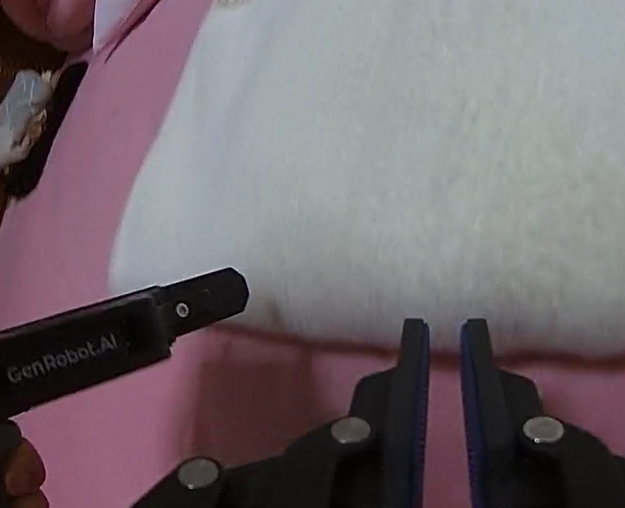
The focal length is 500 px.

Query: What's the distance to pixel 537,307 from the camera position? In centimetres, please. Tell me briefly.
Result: I'd estimate 15 cm.
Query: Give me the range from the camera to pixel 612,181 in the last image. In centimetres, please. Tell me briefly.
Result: Estimated at 13 cm.
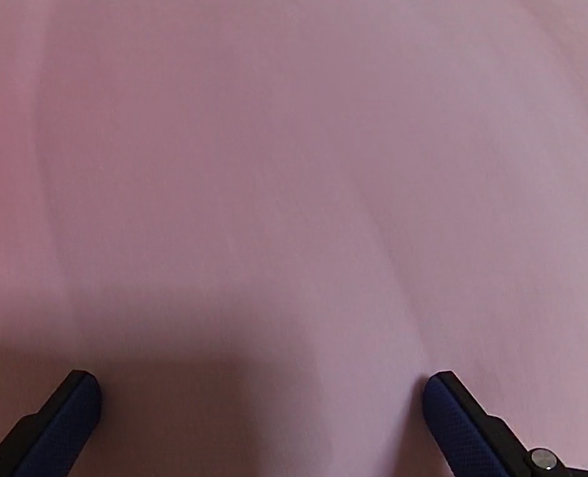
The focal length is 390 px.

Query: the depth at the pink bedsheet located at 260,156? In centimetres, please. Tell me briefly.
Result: 16 cm.
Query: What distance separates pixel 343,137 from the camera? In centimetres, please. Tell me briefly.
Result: Somewhere near 16 cm.
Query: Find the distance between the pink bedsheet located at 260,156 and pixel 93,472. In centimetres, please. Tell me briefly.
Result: Around 14 cm, point to point.
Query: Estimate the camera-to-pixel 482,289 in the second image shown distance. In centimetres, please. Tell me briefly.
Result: 14 cm.
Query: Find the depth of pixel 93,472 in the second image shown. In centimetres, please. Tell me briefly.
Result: Looks like 10 cm.
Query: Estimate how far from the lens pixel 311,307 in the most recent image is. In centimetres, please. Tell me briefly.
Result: Depth: 13 cm.
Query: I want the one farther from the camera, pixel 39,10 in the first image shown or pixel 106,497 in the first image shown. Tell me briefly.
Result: Pixel 39,10 in the first image shown is farther.
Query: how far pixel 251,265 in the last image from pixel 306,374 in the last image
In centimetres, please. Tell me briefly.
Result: Best guess: 4 cm.
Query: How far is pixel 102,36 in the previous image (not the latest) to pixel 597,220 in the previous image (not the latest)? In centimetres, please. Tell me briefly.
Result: roughly 93 cm
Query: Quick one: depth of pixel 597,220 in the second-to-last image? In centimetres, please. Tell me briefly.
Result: I'd say 13 cm.
